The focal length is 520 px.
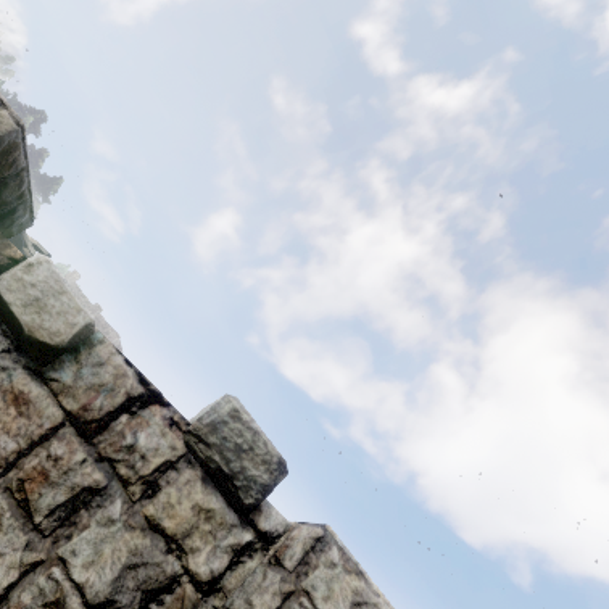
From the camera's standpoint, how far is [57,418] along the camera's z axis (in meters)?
2.94

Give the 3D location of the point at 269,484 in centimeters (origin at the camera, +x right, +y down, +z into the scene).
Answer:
(-24, 116, 327)

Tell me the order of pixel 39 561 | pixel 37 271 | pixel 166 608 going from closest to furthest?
1. pixel 39 561
2. pixel 166 608
3. pixel 37 271

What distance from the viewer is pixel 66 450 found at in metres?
2.90

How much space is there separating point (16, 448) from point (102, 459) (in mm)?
469

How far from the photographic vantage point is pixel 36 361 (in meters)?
2.97

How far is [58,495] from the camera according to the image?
9.20 feet

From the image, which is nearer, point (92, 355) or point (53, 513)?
point (53, 513)

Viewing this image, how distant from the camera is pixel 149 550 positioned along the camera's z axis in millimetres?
2896

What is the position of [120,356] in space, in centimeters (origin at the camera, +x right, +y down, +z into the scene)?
(-119, 34, 321)

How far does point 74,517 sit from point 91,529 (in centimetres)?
11

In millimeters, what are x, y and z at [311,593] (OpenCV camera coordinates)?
(28, 1605, 2809)

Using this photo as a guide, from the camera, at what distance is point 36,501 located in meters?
2.75

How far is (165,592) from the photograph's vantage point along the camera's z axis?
2.86 metres

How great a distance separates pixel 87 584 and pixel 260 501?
1.08 metres

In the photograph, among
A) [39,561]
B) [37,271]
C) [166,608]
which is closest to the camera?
[39,561]

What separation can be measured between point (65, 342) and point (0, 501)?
0.94 meters

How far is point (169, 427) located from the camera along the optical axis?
3181 mm

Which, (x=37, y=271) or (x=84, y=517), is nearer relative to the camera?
(x=84, y=517)

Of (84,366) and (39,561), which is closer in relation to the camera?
(39,561)

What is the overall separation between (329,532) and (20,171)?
10.0ft

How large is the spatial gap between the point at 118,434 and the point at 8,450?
1.95ft

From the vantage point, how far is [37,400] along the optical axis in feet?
9.60
